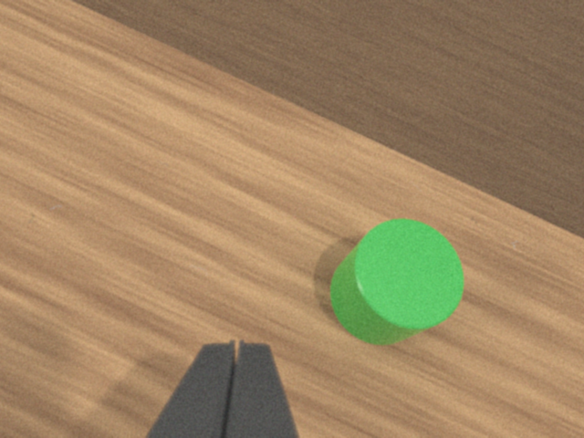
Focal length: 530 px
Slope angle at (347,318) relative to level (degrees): 90
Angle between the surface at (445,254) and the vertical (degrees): 90
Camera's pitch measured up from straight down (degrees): 24
